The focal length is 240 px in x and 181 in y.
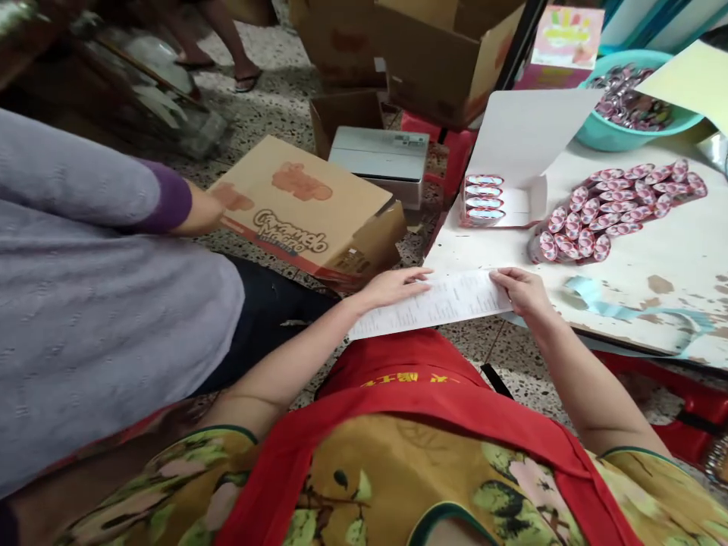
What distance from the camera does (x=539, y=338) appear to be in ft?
1.007

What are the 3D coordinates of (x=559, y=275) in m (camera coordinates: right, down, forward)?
(0.486, 0.008, 0.504)

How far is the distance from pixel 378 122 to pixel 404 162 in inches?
21.29

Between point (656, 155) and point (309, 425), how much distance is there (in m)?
0.995

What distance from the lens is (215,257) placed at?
410 millimetres

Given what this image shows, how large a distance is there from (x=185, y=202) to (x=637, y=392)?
187.1 centimetres

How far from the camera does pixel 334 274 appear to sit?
68.6 centimetres

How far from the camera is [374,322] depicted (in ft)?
1.438

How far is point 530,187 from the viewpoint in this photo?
531 mm

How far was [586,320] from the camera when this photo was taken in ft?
1.564

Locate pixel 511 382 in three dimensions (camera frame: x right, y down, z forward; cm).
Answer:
(71.9, 71.7, 104.4)

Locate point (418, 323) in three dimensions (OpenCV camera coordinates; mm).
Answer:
(97, 116, 406)

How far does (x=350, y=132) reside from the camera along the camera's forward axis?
0.816 meters

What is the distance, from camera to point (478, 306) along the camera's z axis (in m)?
0.370

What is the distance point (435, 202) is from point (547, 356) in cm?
112.3

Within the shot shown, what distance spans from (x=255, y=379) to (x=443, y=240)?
501mm

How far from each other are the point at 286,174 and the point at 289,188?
49 millimetres

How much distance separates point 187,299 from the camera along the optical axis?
0.342 meters
